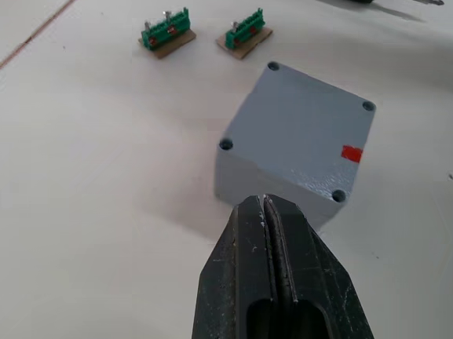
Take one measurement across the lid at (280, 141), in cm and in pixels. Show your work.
Real span ≈ 7.1 cm
Edge pixels: (228, 125), (358, 165)
Span in pixels = √((358 − 228)² + (165 − 125)²) = 136 px
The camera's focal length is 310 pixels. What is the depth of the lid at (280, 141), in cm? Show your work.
Depth = focal length × real span ÷ span in pixels = 310 × 7.1 ÷ 136 = 16.2 cm
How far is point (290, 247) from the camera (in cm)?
6.7
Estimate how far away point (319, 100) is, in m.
0.180
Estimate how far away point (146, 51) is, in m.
0.268
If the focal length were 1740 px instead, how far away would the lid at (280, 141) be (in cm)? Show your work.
Depth = focal length × real span ÷ span in pixels = 1740 × 7.1 ÷ 136 = 90.8 cm
